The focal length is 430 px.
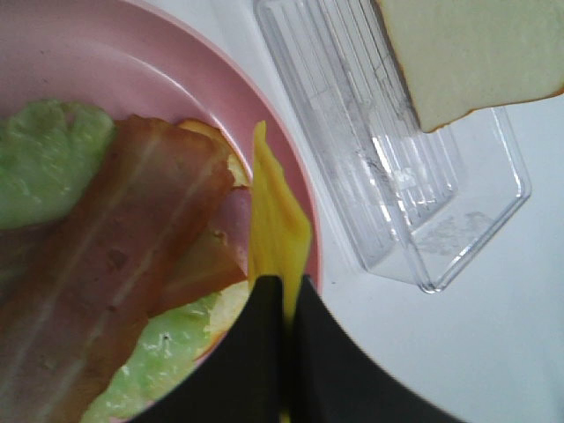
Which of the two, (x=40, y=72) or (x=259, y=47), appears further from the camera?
(x=259, y=47)

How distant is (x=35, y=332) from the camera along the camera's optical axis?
14.1cm

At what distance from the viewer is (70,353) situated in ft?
0.480

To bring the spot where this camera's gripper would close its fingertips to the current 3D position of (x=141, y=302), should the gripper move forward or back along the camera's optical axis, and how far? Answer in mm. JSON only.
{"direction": "forward", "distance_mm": 42}

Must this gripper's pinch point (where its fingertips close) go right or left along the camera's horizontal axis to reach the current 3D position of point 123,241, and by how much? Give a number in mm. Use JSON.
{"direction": "left", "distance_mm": 58}

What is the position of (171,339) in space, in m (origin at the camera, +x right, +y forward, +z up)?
(-0.042, 0.170, -0.057)

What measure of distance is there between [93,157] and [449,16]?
0.226 m

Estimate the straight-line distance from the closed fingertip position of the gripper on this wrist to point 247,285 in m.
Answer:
0.080

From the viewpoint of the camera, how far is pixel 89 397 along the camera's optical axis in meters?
0.149

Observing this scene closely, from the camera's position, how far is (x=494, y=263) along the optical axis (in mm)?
363

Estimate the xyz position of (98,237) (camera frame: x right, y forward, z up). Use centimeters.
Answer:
(-6.5, 15.7, -1.6)

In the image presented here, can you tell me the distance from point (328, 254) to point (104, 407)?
144 millimetres

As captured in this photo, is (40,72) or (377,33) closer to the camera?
(40,72)

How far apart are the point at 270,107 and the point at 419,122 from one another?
151 mm

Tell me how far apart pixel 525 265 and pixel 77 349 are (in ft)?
1.235

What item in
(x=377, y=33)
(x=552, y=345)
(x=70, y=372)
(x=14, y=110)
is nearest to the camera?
(x=70, y=372)

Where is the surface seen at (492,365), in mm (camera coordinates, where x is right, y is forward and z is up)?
(167, 346, -137)

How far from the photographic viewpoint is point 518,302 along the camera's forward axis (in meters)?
0.378

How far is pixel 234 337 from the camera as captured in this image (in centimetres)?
8.5

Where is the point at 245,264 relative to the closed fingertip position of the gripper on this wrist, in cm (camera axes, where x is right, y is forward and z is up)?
(-1.5, 6.9, 0.0)

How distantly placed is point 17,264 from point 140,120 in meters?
0.069

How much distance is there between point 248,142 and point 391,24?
152 millimetres

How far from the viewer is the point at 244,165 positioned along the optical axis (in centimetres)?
21.3

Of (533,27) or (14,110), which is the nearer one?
(14,110)

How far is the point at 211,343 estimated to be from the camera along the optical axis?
0.604 ft

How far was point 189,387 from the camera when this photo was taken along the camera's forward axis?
0.069 meters

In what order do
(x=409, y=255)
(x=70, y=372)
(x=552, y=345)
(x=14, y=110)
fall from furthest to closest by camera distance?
1. (x=552, y=345)
2. (x=409, y=255)
3. (x=14, y=110)
4. (x=70, y=372)
